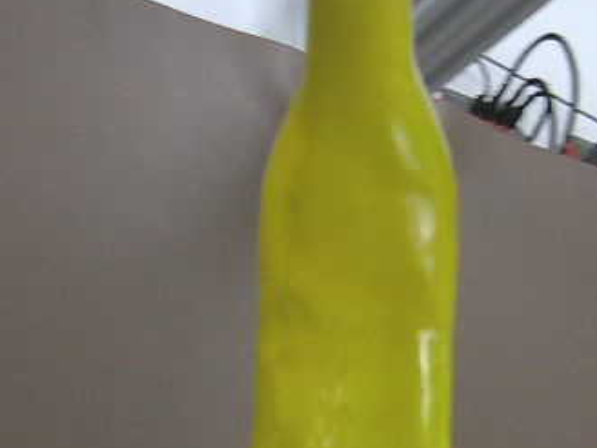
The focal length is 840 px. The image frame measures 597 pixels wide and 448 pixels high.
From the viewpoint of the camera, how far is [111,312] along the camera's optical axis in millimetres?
442

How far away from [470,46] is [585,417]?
27.2 centimetres

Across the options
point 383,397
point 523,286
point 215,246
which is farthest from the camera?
point 523,286

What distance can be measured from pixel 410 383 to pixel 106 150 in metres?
0.386

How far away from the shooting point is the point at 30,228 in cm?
43.7

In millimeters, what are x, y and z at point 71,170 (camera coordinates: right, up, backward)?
(-125, 30, -464)

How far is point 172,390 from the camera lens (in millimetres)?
441

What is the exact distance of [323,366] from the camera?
121 millimetres

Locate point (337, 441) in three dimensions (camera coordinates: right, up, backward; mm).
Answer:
(6, -31, -119)

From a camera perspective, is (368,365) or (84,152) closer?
(368,365)

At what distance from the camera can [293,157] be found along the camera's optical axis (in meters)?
0.125

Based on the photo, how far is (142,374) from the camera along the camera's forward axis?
43.7 cm

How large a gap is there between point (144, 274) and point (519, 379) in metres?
0.273

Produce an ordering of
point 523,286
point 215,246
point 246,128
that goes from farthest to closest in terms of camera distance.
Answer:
point 523,286 > point 246,128 > point 215,246

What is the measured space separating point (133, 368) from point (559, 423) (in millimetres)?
308

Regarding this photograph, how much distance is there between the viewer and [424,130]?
0.123m

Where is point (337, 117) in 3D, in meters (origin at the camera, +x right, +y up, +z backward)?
(0.006, 0.015, -0.122)

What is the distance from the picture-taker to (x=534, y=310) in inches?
24.03

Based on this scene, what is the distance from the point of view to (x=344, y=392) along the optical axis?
12.0 cm

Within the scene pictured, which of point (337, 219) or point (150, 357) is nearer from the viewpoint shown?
point (337, 219)

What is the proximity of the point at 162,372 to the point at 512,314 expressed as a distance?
0.889 ft

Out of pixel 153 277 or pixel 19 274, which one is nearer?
pixel 19 274

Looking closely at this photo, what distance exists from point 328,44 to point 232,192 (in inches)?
15.49
